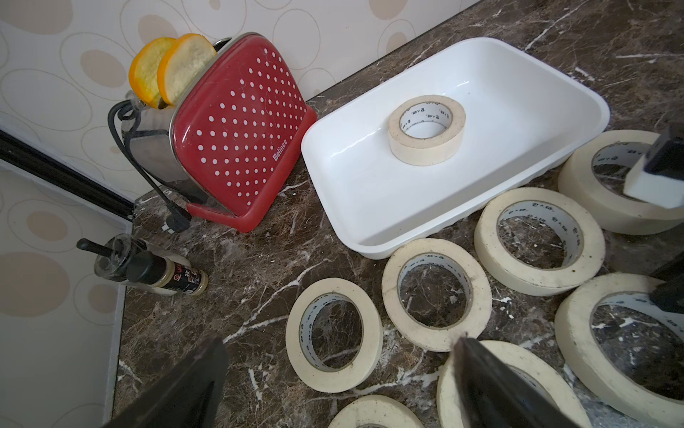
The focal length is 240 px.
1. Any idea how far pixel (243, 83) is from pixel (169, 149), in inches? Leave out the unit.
5.1
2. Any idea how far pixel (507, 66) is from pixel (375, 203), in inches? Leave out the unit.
11.1
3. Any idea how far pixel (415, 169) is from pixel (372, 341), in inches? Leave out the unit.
9.9
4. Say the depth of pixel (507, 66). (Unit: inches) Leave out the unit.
14.5
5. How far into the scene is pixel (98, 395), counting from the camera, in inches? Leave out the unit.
15.8
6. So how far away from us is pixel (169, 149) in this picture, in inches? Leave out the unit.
11.6
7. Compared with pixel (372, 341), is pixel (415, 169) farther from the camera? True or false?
true
